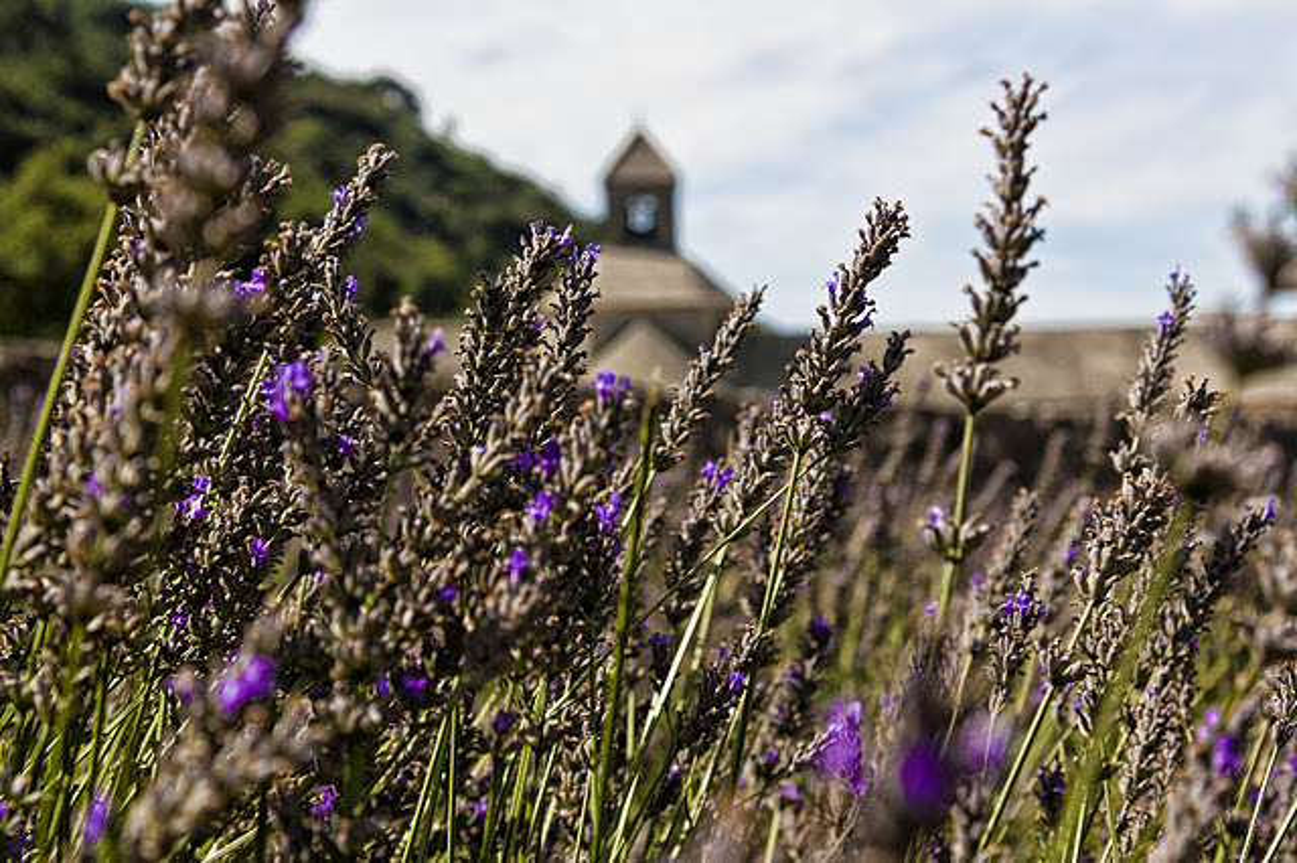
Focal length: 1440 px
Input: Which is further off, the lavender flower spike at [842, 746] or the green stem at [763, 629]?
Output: lavender flower spike
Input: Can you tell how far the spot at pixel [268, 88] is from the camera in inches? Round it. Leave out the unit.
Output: 14
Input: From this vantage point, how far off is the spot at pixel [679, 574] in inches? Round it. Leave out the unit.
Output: 20
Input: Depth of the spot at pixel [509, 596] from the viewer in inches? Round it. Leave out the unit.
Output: 15
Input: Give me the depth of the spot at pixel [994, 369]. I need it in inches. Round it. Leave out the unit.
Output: 17
